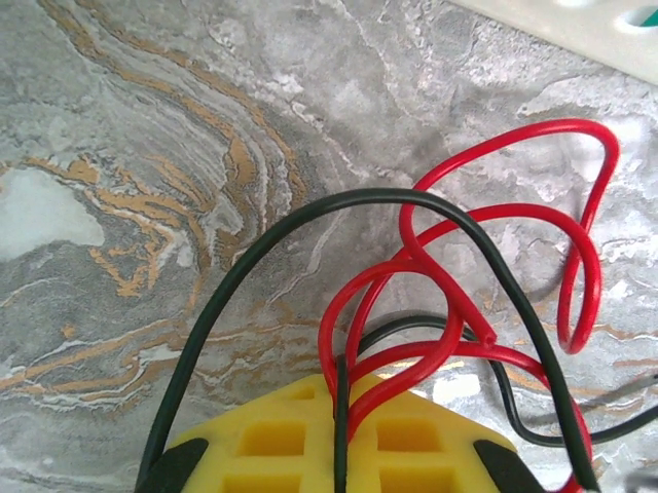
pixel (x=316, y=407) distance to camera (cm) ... 7
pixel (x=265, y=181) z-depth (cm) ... 9
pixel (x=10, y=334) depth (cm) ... 8
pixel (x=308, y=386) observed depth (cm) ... 8
